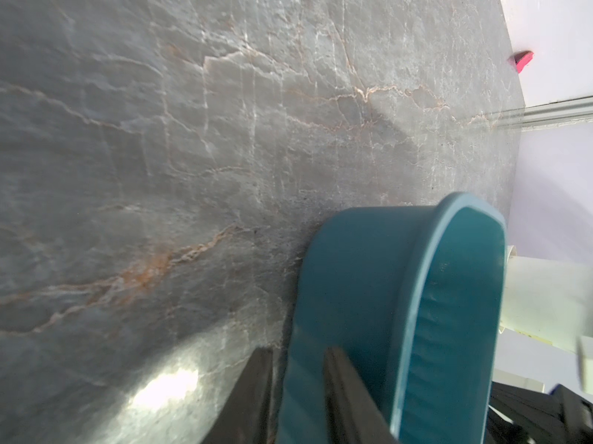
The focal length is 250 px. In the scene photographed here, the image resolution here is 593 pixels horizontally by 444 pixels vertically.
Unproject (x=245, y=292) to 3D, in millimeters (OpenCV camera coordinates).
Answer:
(-23, 30, 113)

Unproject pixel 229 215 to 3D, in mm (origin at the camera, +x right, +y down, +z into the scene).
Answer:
(-28, -3, 104)

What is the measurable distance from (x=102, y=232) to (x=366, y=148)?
14.4 centimetres

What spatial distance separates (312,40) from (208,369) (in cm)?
15.0

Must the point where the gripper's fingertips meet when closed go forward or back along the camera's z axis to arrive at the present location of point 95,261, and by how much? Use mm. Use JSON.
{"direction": "back", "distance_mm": 20}

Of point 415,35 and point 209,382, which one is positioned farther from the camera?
point 415,35

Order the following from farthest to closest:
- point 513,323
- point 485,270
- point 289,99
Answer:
point 513,323, point 485,270, point 289,99

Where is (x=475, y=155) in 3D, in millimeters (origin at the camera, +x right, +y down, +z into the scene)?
(229, -81, 323)

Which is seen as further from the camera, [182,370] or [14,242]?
[182,370]

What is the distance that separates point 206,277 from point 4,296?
54 millimetres

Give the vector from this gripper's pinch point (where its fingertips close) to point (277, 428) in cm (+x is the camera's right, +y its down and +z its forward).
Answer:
(-0.9, 5.3, 3.8)

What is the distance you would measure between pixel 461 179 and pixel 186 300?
32.1 cm

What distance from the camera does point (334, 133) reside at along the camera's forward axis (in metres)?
0.141

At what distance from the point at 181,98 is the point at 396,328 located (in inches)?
4.04

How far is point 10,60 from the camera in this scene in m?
0.060

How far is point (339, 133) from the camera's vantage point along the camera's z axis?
0.144 meters

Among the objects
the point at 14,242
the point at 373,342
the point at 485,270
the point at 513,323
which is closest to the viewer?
the point at 14,242

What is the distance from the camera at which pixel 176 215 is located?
0.090 meters

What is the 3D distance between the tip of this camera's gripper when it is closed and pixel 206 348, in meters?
0.036

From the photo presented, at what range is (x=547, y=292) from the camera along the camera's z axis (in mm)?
411

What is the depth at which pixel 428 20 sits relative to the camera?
0.203 metres

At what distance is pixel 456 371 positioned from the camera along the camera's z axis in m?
0.186

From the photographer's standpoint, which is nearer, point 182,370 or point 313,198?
point 182,370

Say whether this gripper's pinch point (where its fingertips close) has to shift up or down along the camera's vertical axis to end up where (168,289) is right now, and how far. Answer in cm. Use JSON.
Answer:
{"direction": "up", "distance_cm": 2.7}

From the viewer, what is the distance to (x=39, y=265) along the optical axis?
2.65 inches

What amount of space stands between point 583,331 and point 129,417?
0.570 metres

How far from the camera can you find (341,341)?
0.100 meters
